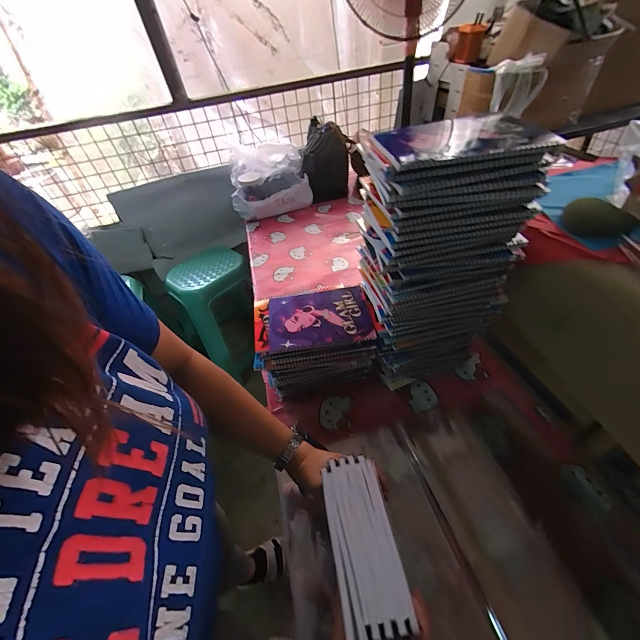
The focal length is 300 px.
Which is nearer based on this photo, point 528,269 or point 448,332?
point 528,269

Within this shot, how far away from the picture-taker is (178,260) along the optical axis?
1404 millimetres

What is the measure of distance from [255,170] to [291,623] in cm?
156.9

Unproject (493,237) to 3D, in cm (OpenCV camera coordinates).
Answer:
(25.2, -11.9, 42.7)

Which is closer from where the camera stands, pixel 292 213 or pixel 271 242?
pixel 271 242

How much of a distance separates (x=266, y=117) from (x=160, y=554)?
150.2 centimetres

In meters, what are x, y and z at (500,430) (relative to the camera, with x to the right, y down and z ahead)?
(0.336, 0.205, 0.549)

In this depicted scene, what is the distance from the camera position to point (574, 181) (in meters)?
0.53

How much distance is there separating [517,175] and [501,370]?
423mm

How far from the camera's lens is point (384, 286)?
0.48 m

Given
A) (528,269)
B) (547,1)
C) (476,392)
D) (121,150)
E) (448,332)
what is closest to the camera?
(528,269)

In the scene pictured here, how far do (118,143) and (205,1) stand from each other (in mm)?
931

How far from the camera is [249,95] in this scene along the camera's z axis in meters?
1.18

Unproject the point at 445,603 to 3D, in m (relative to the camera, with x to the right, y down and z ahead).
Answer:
(0.177, 0.400, 0.417)

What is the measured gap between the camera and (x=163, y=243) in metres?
1.39

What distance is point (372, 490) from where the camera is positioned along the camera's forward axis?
13.53 inches

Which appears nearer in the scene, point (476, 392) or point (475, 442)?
point (475, 442)

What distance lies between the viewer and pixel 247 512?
44.35 inches

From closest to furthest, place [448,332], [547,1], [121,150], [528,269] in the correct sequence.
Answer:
[528,269]
[448,332]
[547,1]
[121,150]

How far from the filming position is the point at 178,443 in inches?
9.52

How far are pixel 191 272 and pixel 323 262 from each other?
0.61m

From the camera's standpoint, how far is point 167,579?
0.645ft

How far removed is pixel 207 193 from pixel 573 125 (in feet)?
4.88
